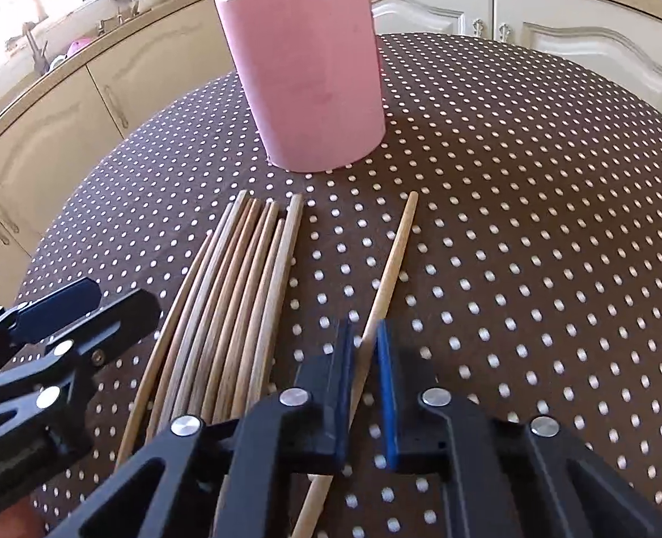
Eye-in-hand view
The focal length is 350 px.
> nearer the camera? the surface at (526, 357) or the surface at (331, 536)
the surface at (331, 536)
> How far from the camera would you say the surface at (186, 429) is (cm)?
roughly 6.8 centimetres
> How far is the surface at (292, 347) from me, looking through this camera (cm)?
roughly 14.0 centimetres
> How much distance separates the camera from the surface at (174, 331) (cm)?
roughly 15.5 centimetres
